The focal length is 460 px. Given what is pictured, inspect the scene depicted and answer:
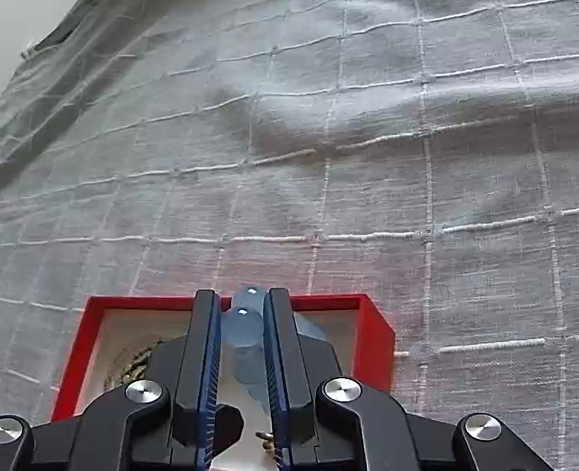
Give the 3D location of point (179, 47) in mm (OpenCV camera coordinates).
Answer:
(-131, -228, 511)

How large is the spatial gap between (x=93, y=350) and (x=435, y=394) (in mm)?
202

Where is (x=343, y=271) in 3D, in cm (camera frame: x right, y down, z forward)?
(3.2, 2.1, 27.0)

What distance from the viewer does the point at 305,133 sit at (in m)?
0.329

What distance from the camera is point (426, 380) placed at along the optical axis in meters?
0.218

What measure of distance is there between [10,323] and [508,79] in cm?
47.7

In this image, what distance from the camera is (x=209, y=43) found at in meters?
0.487

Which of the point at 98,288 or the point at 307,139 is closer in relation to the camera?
the point at 307,139

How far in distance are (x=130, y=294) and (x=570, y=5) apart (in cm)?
42.4

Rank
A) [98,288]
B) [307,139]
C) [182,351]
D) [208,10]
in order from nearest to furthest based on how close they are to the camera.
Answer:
[182,351]
[307,139]
[98,288]
[208,10]

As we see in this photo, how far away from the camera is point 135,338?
25.9 cm

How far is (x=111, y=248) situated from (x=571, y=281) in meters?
0.343

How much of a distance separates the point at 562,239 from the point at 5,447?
0.253 meters

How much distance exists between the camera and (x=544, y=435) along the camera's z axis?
6.95 inches

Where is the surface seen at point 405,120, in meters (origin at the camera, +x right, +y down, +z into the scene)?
(0.079, -0.075, 0.293)

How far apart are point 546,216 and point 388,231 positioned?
9.5cm

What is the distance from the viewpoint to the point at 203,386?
0.278 feet

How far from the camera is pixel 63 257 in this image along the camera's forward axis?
1.303 ft

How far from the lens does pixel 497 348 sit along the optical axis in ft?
0.684

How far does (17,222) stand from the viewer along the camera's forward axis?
1.546 ft

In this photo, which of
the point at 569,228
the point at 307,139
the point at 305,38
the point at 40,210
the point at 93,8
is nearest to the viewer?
the point at 569,228

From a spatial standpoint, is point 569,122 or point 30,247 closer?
point 569,122

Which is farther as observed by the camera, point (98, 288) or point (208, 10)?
point (208, 10)
